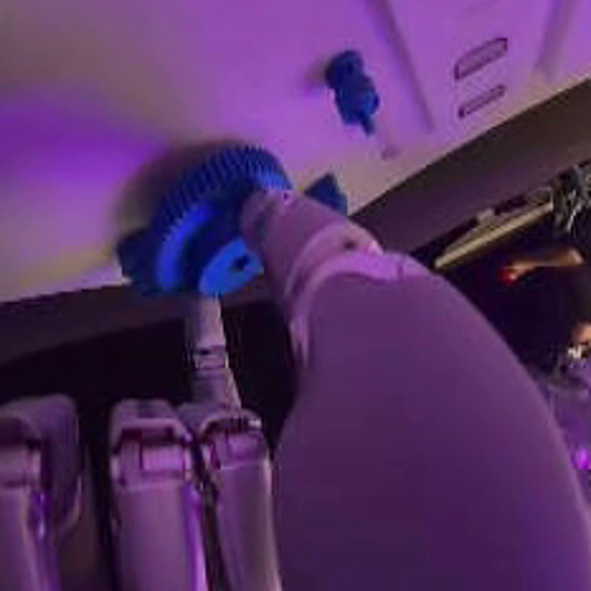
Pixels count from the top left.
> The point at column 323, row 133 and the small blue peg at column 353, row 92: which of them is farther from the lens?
The point at column 323, row 133.
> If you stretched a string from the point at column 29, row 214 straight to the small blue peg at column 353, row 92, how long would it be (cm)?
11cm.
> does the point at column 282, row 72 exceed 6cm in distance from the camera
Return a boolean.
True
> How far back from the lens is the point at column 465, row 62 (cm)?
11cm.
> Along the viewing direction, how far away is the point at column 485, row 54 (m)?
0.11m.
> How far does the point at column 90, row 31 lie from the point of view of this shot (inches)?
2in.
